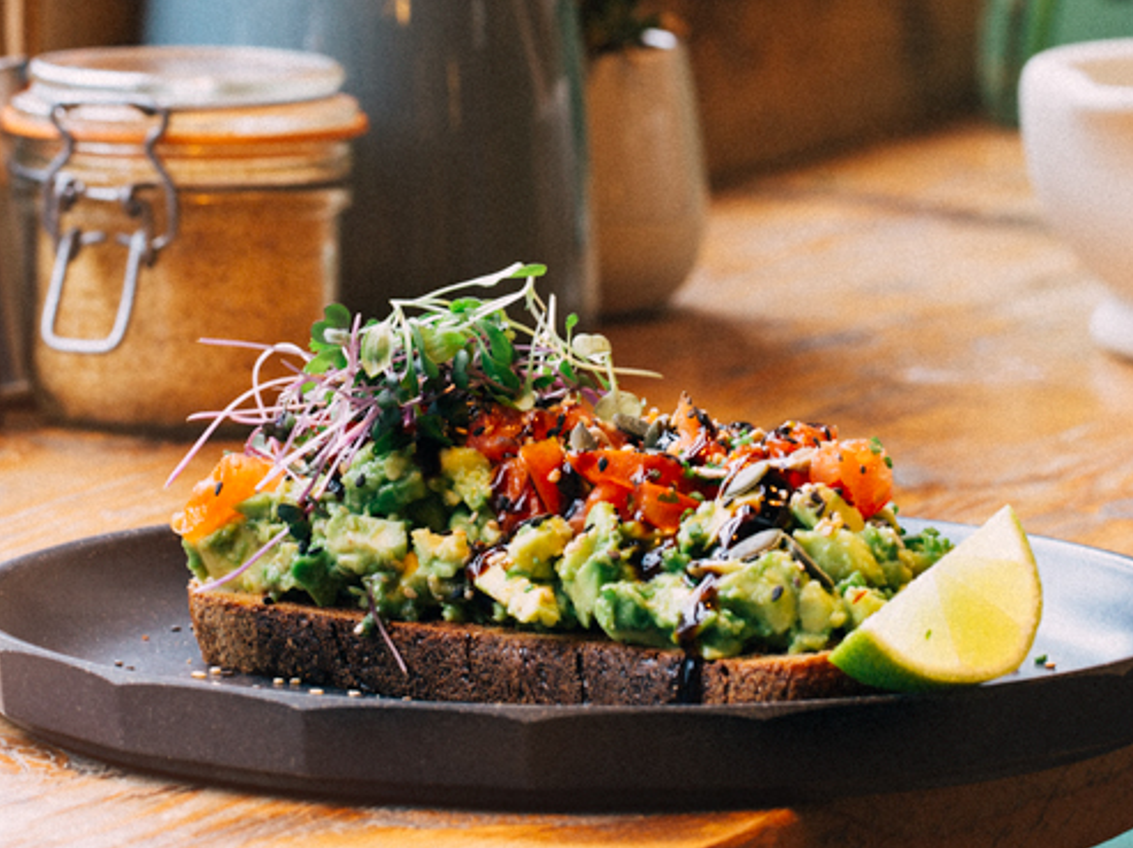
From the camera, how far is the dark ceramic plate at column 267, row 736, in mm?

939 millimetres

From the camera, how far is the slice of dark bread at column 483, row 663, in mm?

954 millimetres

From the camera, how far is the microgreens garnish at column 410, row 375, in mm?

983 millimetres

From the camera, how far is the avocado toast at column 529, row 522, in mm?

964 millimetres

